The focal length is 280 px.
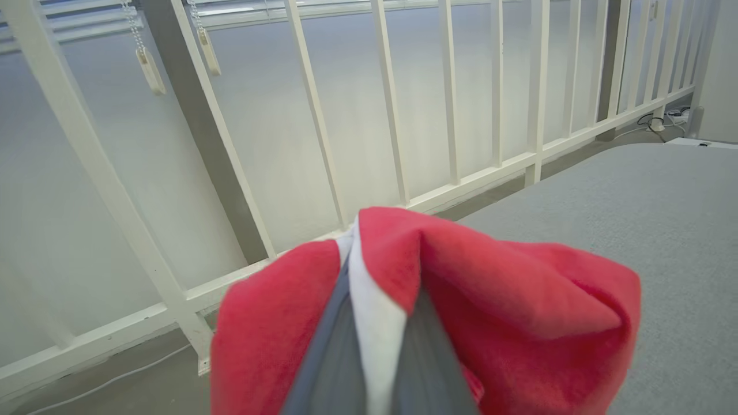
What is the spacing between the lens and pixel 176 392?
1.722 ft

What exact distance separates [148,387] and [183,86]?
2.079ft

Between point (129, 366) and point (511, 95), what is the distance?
136.8 cm

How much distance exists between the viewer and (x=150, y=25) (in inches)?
21.25

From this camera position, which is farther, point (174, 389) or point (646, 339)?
point (174, 389)

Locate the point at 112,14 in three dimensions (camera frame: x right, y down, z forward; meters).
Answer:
(-0.468, -0.355, 0.483)

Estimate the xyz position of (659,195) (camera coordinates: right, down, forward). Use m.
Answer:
(0.376, -0.016, 0.349)

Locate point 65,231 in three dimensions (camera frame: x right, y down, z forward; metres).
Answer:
(-0.712, 0.055, 0.629)

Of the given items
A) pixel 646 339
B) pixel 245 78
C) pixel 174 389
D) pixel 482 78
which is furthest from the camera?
pixel 482 78

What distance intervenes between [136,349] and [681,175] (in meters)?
1.08

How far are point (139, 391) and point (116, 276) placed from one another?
307 mm

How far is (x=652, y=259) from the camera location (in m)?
0.27

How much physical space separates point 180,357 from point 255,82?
25.91 inches

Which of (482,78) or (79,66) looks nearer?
(79,66)

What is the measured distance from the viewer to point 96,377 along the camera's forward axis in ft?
1.89

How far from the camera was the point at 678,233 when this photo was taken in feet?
0.94

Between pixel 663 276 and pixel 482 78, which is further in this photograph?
pixel 482 78

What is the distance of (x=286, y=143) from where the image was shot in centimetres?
79.1

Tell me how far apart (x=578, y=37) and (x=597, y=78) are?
0.31 metres

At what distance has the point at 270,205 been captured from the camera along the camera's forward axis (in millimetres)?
811

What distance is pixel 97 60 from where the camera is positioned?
55.8 cm

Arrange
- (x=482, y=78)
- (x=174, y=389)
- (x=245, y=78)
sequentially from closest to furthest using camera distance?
1. (x=174, y=389)
2. (x=245, y=78)
3. (x=482, y=78)

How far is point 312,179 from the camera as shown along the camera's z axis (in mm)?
856
